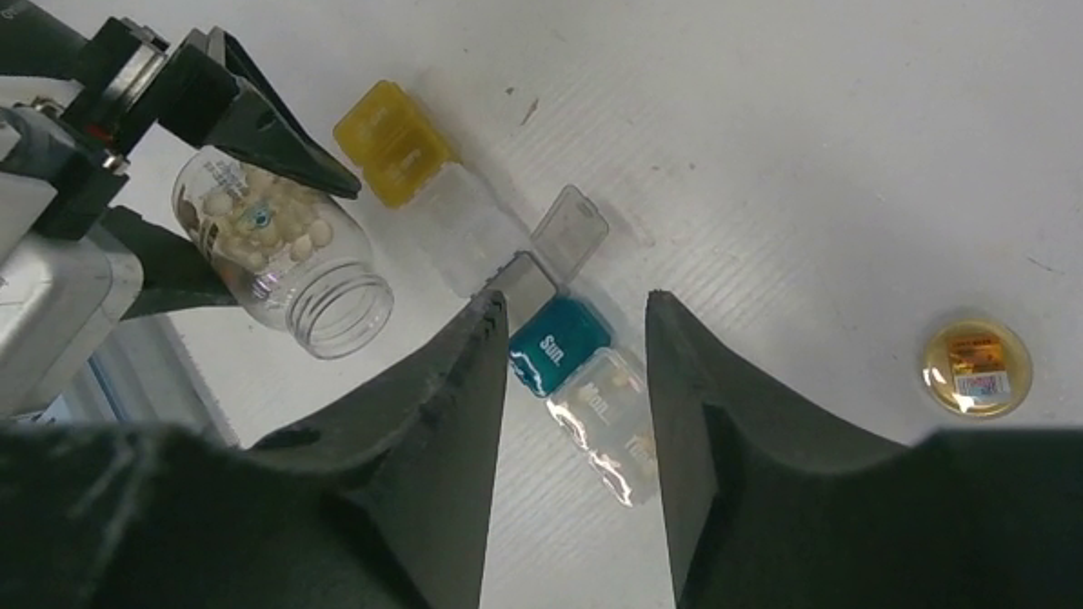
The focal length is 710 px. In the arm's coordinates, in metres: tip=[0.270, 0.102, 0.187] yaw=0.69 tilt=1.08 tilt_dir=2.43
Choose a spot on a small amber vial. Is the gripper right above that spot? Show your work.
Small amber vial: at (974, 362)
Where the gripper would land: (699, 325)
Gap right in the picture: about 0.106 m
Gap up in the picture: about -0.015 m
Picture right, in the arm's axes = (cos(yaw), sin(yaw)) = (cos(0.69), sin(0.69)) = (0.771, 0.637)
Picture up, in the arm's axes = (-sin(yaw), cos(yaw)) = (-0.637, 0.771)
Move = gap right * picture right + gap up * picture up = 0.106 * (0.771, 0.637) + (-0.015) * (-0.637, 0.771) = (0.091, 0.056) m
Goal = tip + move = (0.270, 0.102) + (0.091, 0.056) = (0.361, 0.158) m
Length of the move = sqrt(0.091^2 + 0.056^2) = 0.107 m
Lined up (within 0.02 m)? 0.107 >= 0.02, so no
